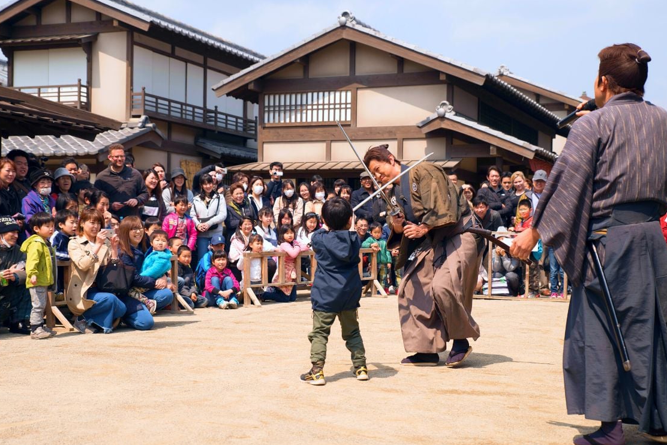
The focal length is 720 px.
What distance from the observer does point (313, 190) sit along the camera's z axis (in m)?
12.5

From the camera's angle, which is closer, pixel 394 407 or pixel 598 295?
pixel 598 295

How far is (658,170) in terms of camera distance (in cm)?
346

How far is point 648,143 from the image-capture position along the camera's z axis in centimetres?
346

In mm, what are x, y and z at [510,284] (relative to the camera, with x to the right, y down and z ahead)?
(2835, 998, 11521)

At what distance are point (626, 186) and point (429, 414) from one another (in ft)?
5.24

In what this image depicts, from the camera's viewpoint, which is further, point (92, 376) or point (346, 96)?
point (346, 96)

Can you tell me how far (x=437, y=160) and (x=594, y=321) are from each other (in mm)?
12283

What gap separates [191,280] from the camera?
9.66 metres

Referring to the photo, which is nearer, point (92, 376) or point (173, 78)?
point (92, 376)

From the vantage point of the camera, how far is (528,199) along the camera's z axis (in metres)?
11.4

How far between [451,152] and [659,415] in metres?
12.5

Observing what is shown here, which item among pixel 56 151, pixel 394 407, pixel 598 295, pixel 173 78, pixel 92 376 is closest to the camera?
pixel 598 295

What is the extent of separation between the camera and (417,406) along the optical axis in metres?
4.16

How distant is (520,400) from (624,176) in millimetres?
1583

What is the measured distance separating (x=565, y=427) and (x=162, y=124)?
1716cm

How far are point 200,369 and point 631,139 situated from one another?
3384mm

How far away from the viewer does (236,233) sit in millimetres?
10274

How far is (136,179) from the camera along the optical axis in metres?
9.85

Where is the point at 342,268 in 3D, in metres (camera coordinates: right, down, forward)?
(0.07, 0.33, 5.16)

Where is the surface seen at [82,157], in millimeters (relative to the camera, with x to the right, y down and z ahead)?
(-5669, -1476, 16410)

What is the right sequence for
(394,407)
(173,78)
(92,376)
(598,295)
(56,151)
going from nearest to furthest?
(598,295) < (394,407) < (92,376) < (56,151) < (173,78)

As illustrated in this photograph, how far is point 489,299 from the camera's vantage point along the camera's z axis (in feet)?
37.2
